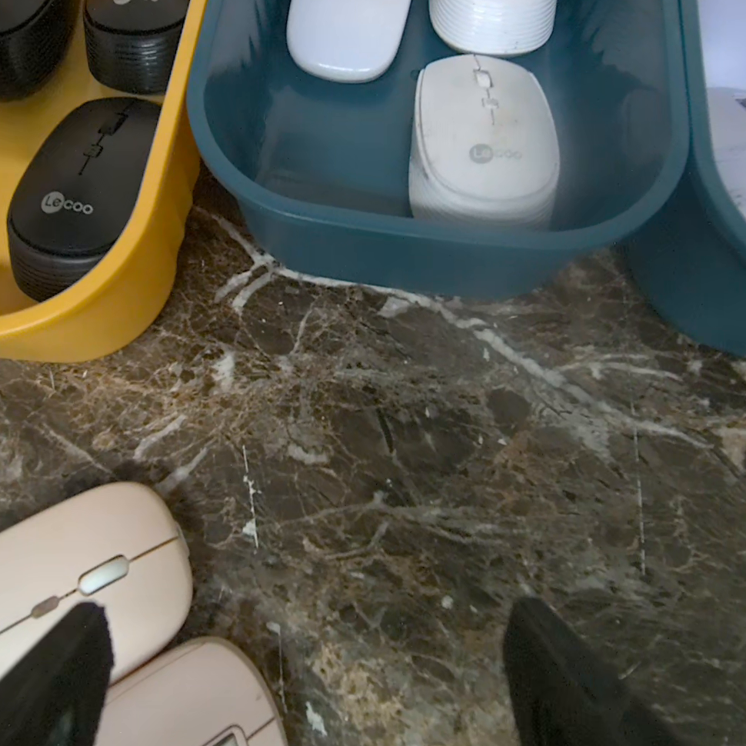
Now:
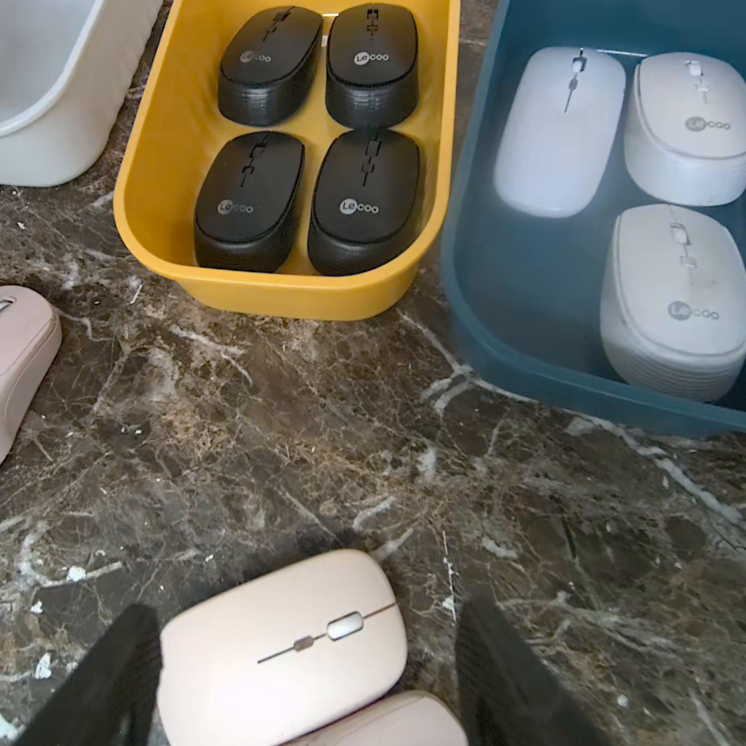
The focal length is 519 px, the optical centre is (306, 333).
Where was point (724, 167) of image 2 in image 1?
[524, 5]
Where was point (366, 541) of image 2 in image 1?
[150, 471]
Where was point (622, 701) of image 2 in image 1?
[447, 603]
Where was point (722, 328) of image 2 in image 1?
[526, 167]
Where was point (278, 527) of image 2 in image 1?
[39, 473]
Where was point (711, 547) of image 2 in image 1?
[534, 417]
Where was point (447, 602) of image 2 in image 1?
[248, 527]
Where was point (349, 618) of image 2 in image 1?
[109, 565]
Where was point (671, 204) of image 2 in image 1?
[476, 54]
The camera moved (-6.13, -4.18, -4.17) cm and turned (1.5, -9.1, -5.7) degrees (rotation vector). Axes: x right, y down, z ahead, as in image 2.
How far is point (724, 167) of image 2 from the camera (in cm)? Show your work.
In image 1: (524, 5)
Lens distortion: small, but non-square pixels can throw off triangulation
Depth ≈ 25.8 cm
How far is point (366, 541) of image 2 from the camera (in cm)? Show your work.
In image 1: (150, 471)
Lens distortion: small, but non-square pixels can throw off triangulation
Depth ≈ 24.6 cm
